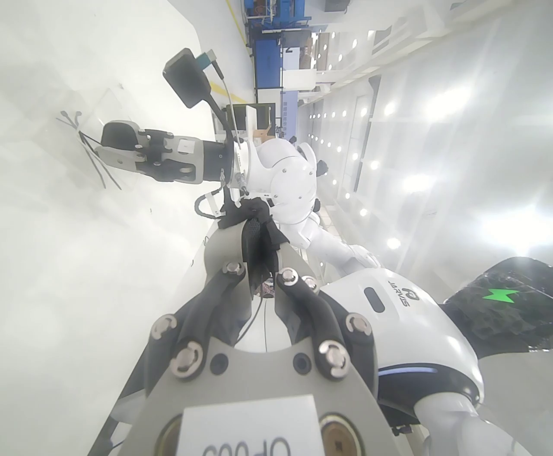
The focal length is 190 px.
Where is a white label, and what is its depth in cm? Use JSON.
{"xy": [283, 426], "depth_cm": 4.7}
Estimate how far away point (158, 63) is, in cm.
41.1
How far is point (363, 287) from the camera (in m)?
0.486
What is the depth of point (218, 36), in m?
2.912
